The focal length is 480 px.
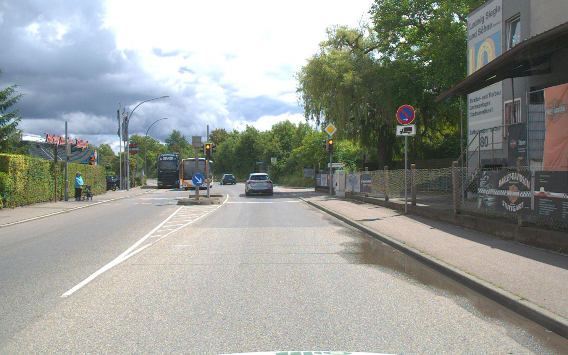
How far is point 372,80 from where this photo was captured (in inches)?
1284

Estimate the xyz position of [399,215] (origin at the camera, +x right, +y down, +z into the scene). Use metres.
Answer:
(3.40, 1.20, 14.61)

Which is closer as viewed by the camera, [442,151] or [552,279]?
[552,279]

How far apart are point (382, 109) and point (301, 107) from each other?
6.59 m

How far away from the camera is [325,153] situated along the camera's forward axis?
183 ft

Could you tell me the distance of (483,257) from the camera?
788cm

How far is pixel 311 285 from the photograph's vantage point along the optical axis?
6670mm

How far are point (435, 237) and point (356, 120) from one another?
902 inches

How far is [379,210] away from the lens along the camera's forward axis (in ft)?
54.0

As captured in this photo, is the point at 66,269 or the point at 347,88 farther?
the point at 347,88

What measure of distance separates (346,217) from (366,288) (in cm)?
883

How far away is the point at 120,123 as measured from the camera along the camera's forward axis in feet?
154

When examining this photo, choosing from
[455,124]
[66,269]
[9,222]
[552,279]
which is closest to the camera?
[552,279]

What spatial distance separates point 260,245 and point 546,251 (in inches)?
210

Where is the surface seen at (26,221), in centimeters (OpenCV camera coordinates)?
(-912, 156, 1662)

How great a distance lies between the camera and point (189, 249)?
9.46 metres

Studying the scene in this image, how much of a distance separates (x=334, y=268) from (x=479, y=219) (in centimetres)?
481

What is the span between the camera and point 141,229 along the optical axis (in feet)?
42.8

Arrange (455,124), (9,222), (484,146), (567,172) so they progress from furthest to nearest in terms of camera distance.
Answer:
(455,124) > (484,146) > (9,222) > (567,172)

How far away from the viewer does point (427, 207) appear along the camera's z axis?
15.5 metres

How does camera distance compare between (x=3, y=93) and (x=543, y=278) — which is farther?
(x=3, y=93)

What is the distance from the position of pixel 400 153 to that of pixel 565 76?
2418 cm

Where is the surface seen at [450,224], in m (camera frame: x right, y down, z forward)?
(4.07, 1.20, 11.99)
